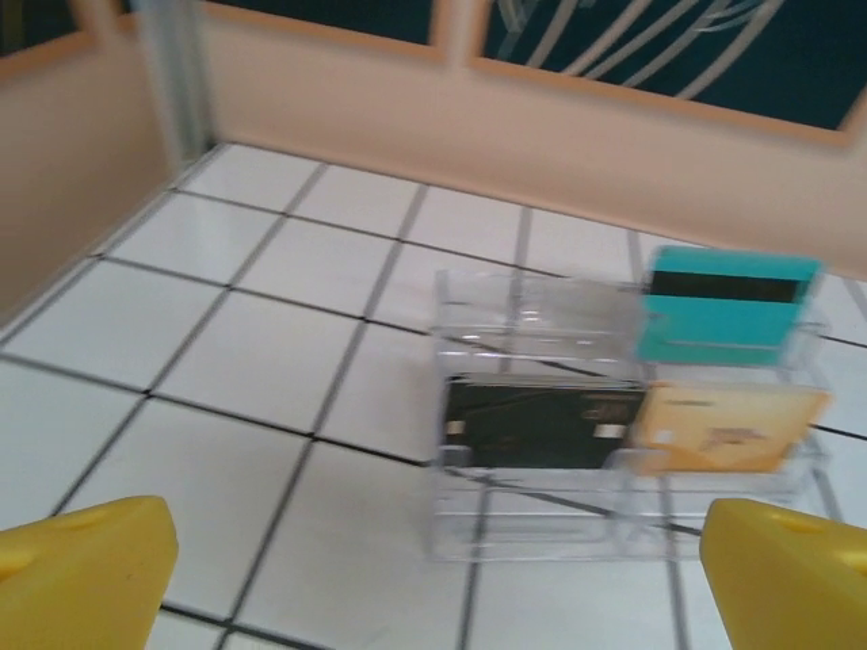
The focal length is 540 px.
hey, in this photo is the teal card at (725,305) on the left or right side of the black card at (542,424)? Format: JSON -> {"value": "right"}
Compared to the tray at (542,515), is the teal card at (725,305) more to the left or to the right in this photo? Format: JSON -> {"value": "right"}
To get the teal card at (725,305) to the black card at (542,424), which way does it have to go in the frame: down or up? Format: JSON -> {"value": "down"}
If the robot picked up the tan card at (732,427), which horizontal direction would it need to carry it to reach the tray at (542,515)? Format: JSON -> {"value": "left"}
